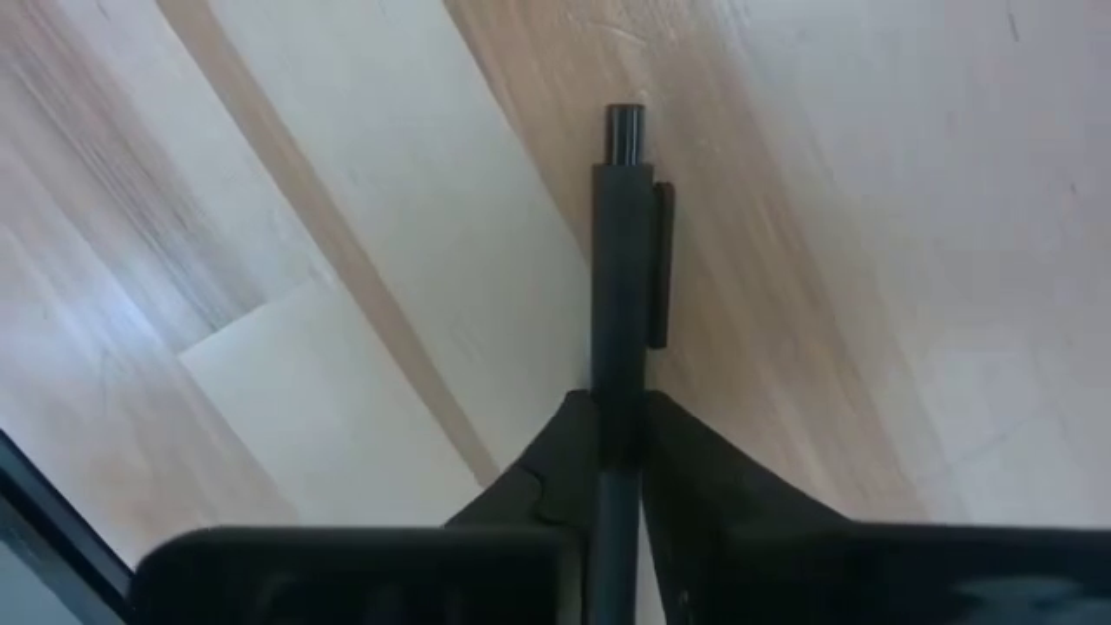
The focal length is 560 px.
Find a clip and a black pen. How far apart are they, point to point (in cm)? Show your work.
Clip: at (660, 261), depth ≈ 9.6 cm
Black pen: at (624, 261), depth ≈ 9.4 cm
Difference across the image ≈ 0.6 cm
Depth difference = 9.6 − 9.4 = 0.2 cm
Straight-line distance = √(difference across the image² + depth difference²) = √(0.6² + 0.2²) = 0.6 cm
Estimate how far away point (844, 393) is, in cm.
10.2
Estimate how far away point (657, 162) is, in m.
0.09
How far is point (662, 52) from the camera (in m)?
0.09
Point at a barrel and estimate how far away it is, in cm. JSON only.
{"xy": [608, 391], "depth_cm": 10.0}
